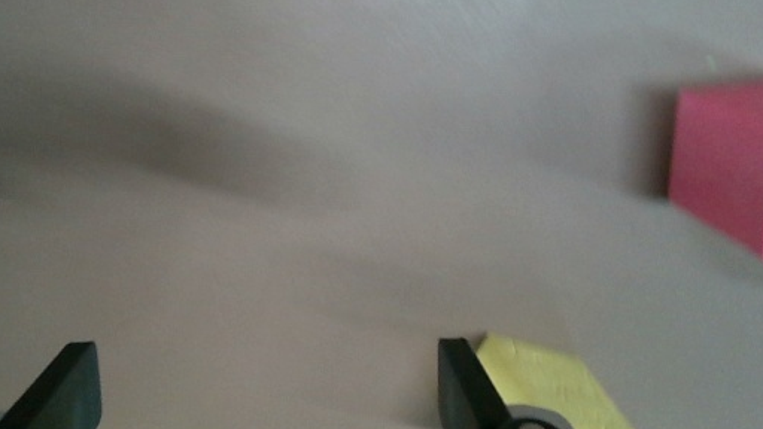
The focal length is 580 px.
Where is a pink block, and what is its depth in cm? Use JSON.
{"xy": [726, 157], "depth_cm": 25.1}
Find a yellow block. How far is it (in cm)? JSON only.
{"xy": [534, 376], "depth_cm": 29.2}
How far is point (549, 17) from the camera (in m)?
0.256
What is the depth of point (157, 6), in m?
0.239
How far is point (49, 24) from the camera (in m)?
0.238
